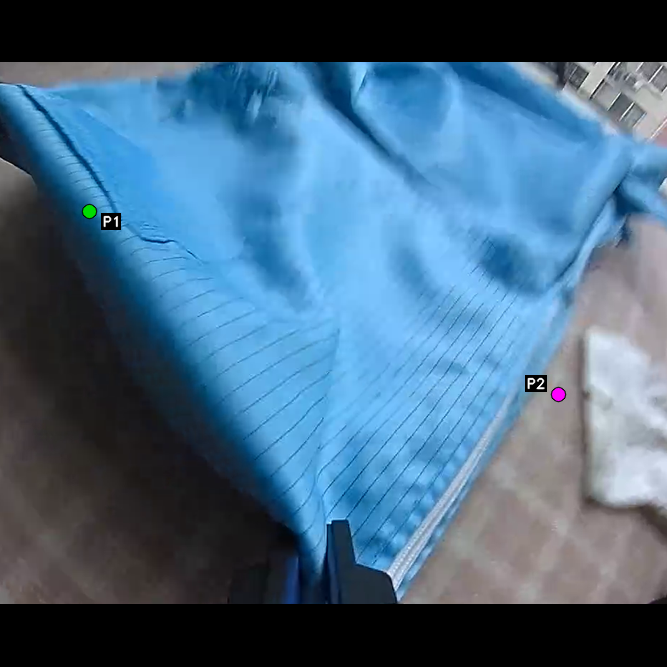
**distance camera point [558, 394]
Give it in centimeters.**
23.7

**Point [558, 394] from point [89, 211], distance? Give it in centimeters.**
25.3

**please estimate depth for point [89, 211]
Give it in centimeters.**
12.8

